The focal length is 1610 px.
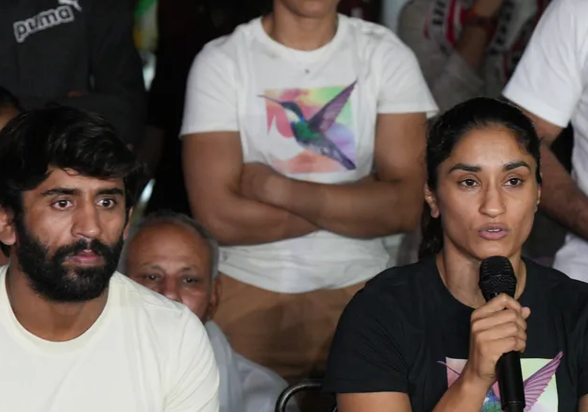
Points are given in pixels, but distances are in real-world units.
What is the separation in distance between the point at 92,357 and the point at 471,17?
2451 mm

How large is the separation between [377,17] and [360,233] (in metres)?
1.97

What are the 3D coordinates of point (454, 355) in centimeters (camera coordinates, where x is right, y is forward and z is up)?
(34, 339, -32)

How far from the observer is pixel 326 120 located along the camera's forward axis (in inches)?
180

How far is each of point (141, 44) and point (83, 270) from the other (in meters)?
3.06

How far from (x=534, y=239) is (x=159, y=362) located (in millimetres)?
2168

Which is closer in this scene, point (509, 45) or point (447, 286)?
point (447, 286)

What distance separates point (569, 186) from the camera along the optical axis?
434 cm

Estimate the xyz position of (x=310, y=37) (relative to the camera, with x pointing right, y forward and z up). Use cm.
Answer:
(5, 460, 48)

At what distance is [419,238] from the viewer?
5065 millimetres

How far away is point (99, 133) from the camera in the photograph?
339 cm

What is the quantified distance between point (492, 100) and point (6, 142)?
1.05 m

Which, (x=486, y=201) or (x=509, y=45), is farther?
(x=509, y=45)

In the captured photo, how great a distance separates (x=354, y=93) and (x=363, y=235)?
16.0 inches

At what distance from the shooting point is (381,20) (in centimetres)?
634

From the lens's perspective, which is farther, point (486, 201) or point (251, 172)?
point (251, 172)

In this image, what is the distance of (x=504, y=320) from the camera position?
118 inches

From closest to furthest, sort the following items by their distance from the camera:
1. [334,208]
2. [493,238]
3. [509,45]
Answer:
[493,238] < [334,208] < [509,45]

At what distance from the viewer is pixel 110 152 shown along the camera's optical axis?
3.37 m

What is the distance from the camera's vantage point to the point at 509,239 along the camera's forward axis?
3372 millimetres

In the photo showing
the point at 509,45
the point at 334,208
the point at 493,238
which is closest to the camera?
the point at 493,238

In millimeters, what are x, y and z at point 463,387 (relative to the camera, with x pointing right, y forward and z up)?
(330, 3124, -352)

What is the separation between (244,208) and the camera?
4480 millimetres
